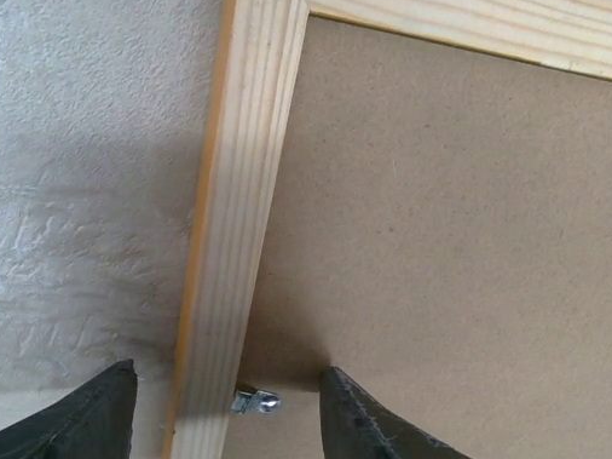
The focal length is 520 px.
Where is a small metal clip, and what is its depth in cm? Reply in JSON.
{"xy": [253, 400], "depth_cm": 15.3}
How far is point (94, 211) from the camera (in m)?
0.126
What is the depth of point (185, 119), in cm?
12.0
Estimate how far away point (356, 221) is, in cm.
13.5
